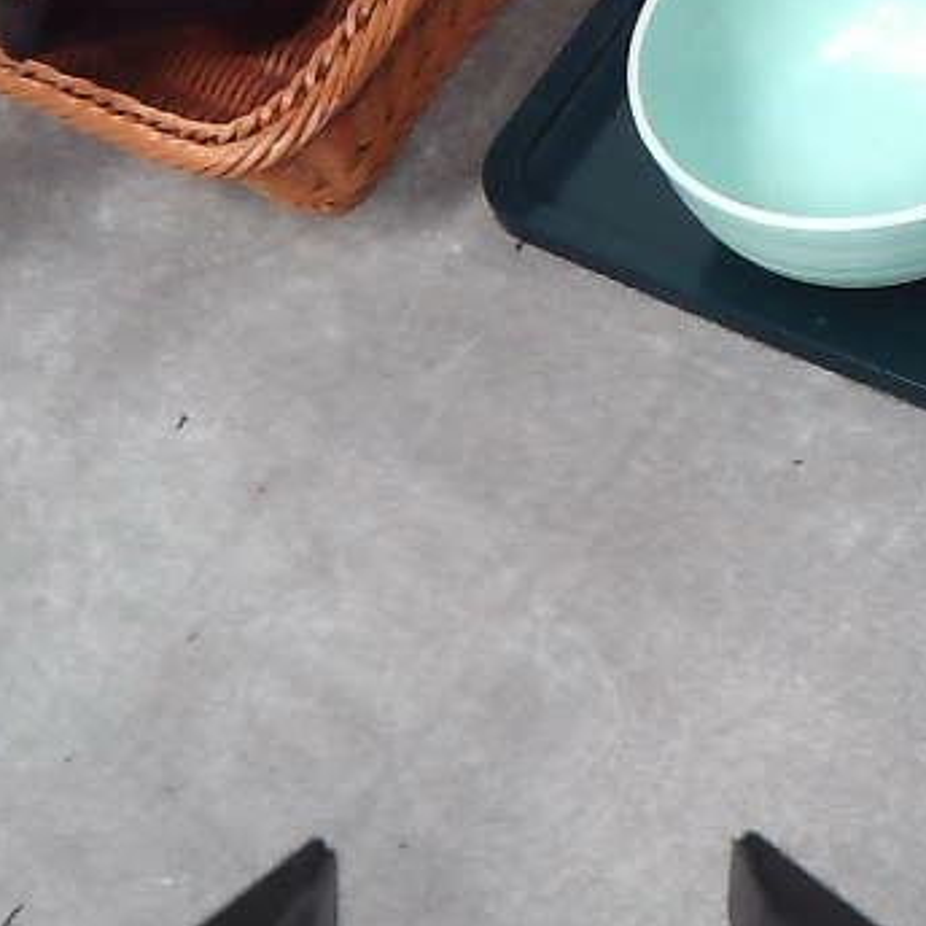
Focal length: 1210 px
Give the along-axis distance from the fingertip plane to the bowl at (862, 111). Estimated 10.6 in.
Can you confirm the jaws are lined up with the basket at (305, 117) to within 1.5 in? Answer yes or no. No.
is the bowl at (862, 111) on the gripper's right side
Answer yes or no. Yes.
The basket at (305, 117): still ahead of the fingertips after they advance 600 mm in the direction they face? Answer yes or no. No.
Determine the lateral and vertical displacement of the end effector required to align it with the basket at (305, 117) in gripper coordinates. You'd move 2.5 in left and 2.8 in up.
